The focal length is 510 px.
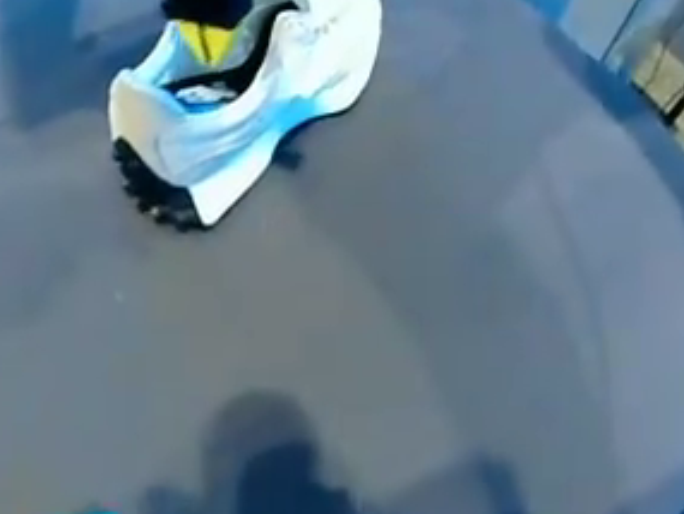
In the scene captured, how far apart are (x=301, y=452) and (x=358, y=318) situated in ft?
0.319

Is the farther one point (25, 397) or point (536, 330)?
point (536, 330)

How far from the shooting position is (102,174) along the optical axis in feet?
1.219

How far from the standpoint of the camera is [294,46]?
0.320 metres

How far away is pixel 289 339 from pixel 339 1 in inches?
10.39

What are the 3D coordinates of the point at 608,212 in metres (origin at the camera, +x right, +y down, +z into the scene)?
(0.240, -0.052, 0.411)

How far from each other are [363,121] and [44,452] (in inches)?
13.84

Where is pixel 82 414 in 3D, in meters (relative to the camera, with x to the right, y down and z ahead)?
(-0.171, 0.101, 0.294)

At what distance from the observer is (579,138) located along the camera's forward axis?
0.442 metres

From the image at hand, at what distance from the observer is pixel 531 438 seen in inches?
12.74

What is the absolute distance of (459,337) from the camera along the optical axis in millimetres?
346

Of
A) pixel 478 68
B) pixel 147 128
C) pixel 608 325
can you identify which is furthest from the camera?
pixel 478 68

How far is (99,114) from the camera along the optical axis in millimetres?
398

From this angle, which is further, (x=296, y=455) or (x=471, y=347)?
(x=471, y=347)

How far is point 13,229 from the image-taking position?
345mm

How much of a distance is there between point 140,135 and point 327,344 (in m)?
0.178

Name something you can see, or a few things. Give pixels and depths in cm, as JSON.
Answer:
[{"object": "shoe", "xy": [277, 78], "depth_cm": 32.0}]

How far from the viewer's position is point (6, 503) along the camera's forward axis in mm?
260
